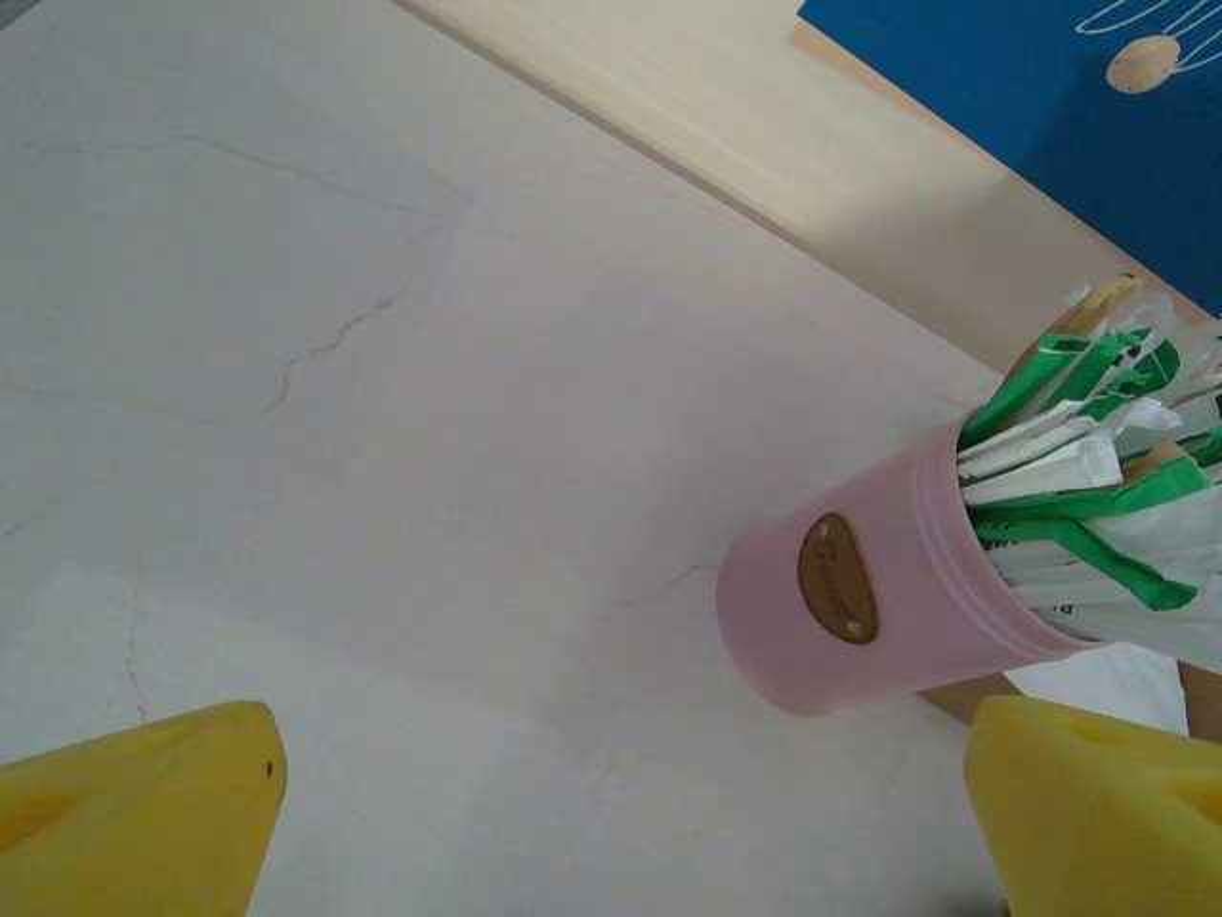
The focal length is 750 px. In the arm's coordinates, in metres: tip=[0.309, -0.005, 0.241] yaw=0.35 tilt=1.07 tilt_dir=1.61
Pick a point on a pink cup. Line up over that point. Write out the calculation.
Pink cup: at (867, 597)
Going straight down, the gripper lands at: (316, 845)
Gap right in the picture ≈ 0.184 m
Gap up in the picture ≈ 0.091 m
Picture right, in the arm's axes = (cos(yaw), sin(yaw)) = (cos(0.35), sin(0.35)) = (0.939, 0.343)
Picture up, in the arm's axes = (-sin(yaw), cos(yaw)) = (-0.343, 0.939)
Move = gap right × picture right + gap up × picture up = 0.184 × (0.939, 0.343) + 0.091 × (-0.343, 0.939) = (0.142, 0.149) m
Goal = tip + move = (0.309, -0.005) + (0.142, 0.149) = (0.451, 0.144) m
Length of the move = √(0.142² + 0.149²) = 0.206 m
Lined up before moving (within 0.02 m)? 0.206 ≥ 0.02, so no
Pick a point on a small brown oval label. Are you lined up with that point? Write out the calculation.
Small brown oval label: at (833, 577)
Going straight down, the gripper lands at: (316, 845)
Gap right in the picture ≈ 0.180 m
Gap up in the picture ≈ 0.103 m
Picture right, in the arm's axes = (cos(yaw), sin(yaw)) = (cos(0.35), sin(0.35)) = (0.939, 0.343)
Picture up, in the arm's axes = (-sin(yaw), cos(yaw)) = (-0.343, 0.939)
Move = gap right × picture right + gap up × picture up = 0.180 × (0.939, 0.343) + 0.103 × (-0.343, 0.939) = (0.134, 0.158) m
Goal = tip + move = (0.309, -0.005) + (0.134, 0.158) = (0.443, 0.153) m
Length of the move = √(0.134² + 0.158²) = 0.207 m
Lined up (within 0.02 m)? 0.207 ≥ 0.02, so no
